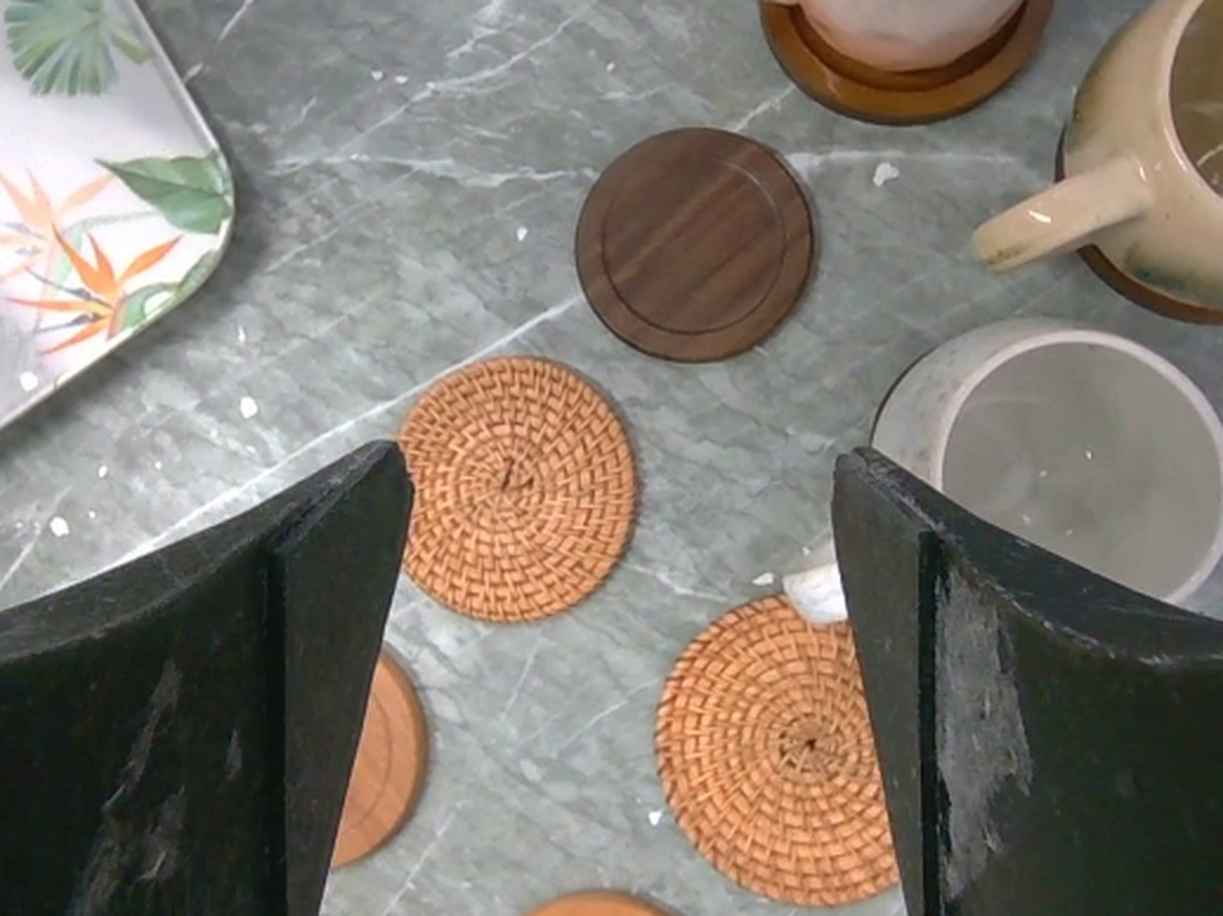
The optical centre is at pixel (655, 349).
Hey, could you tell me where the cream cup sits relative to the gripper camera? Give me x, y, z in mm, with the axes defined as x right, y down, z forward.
(141, 36, 326)

